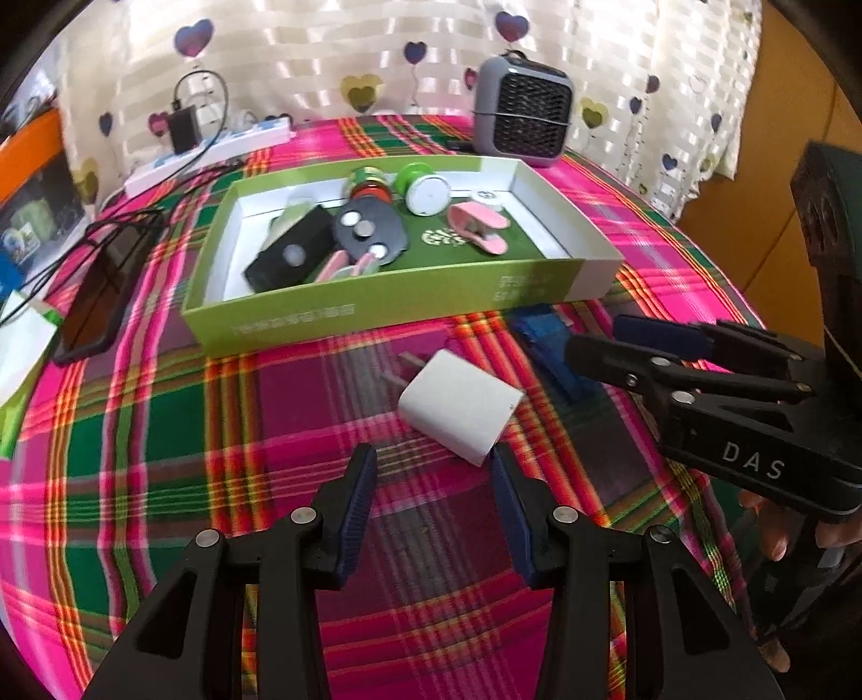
how wide the white square wall charger is? (in cm)
4.0
How far does the camera sit from the pink-and-green plaid tablecloth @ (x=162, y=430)? (in cm)
11.9
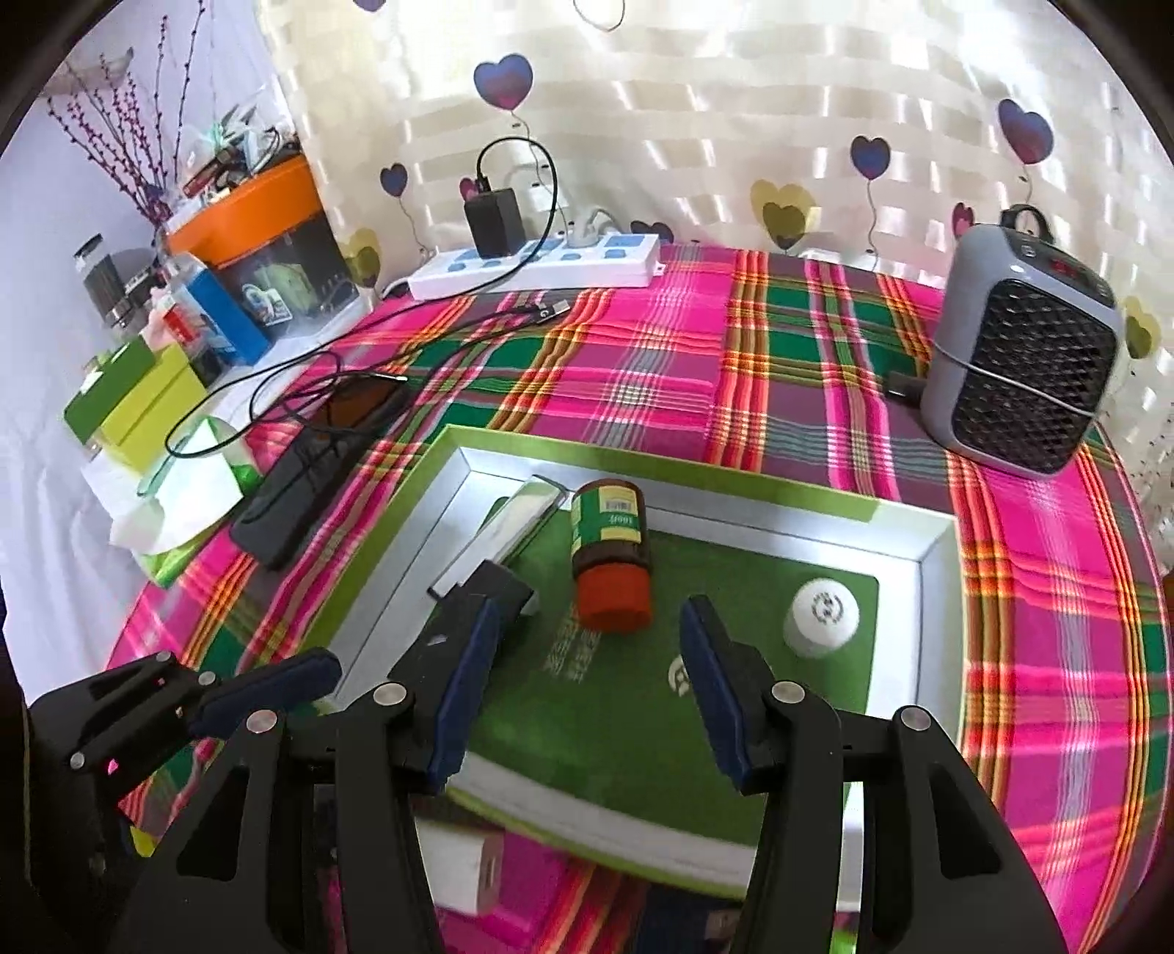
how wide the brown bottle is? (in cm)
2.8
How far does the camera sit from the brown bottle? (in cm)
16.0
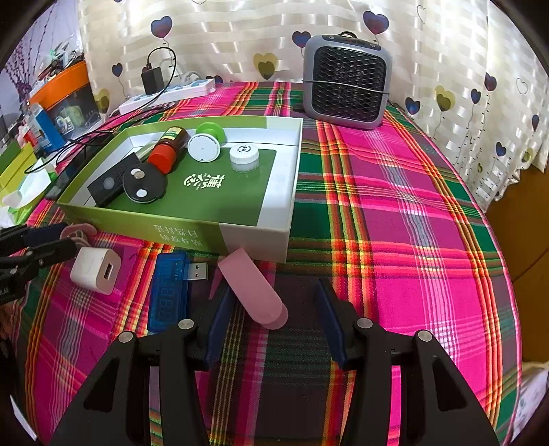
how wide the pink case is? (in cm)
1.7
How far does the camera sit from the pink case? (in cm)
10.2
